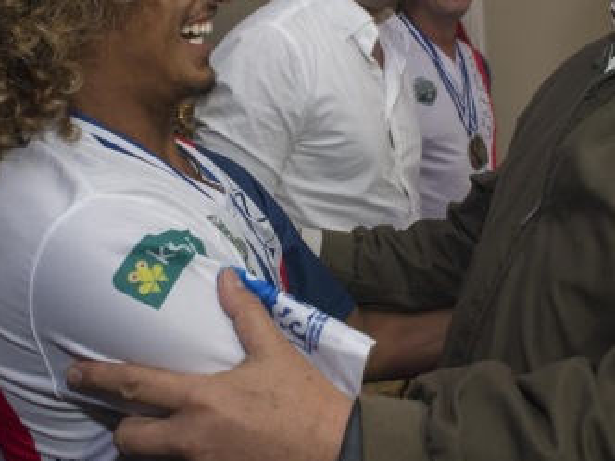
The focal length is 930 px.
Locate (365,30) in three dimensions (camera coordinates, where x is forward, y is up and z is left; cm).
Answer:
(244, 53, -15)

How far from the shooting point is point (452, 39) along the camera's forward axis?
12.8 ft

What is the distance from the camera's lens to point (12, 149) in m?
1.11

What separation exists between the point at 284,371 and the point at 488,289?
0.41m

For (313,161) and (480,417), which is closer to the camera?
(480,417)

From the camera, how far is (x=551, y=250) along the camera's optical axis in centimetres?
111

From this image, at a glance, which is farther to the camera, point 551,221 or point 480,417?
point 551,221

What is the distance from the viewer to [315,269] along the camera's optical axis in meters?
1.45

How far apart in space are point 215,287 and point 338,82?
141 cm

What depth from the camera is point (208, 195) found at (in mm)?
1224

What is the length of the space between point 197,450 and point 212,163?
621mm

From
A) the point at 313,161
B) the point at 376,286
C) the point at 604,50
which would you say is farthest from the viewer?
the point at 313,161

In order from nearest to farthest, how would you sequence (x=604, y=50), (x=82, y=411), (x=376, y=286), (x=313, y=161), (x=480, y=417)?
(x=480, y=417) → (x=82, y=411) → (x=604, y=50) → (x=376, y=286) → (x=313, y=161)

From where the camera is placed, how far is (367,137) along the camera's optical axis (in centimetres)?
233

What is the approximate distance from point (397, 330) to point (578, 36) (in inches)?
198

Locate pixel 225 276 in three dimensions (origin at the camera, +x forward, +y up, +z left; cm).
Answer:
(95, -4, 8)

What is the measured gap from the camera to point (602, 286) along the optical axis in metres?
1.03

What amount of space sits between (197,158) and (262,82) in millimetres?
842

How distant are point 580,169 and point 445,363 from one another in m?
0.36

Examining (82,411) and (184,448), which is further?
(82,411)

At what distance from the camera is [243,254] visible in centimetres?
116

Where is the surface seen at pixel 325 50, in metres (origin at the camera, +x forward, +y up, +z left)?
(2.30, 0.45, -0.04)

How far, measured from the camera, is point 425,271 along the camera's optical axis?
1627 mm
